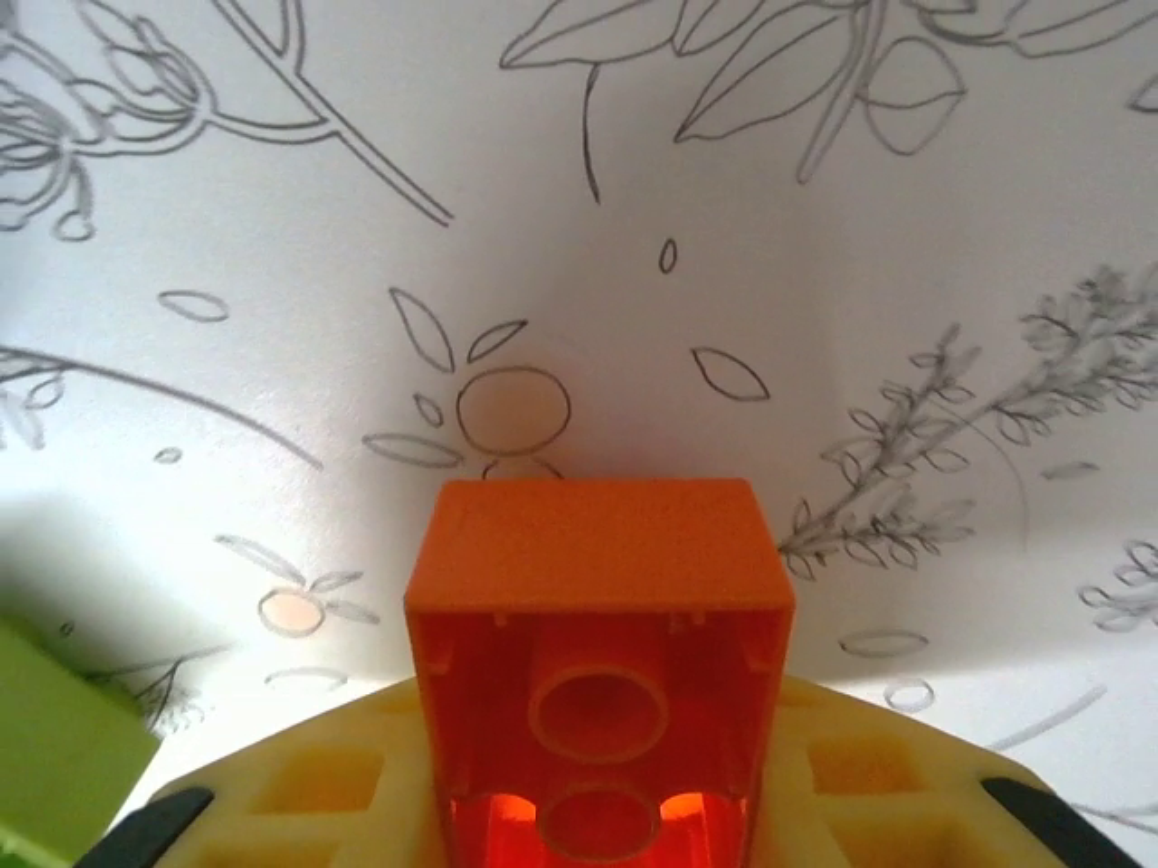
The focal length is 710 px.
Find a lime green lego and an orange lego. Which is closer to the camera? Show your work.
Lime green lego: pixel (78, 749), depth ≈ 9.2 cm
Orange lego: pixel (601, 624), depth ≈ 6.3 cm
Depths: 6.3 < 9.2
Closer: orange lego
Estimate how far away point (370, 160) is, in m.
0.068
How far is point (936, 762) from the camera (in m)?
0.066
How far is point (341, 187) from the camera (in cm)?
6.9
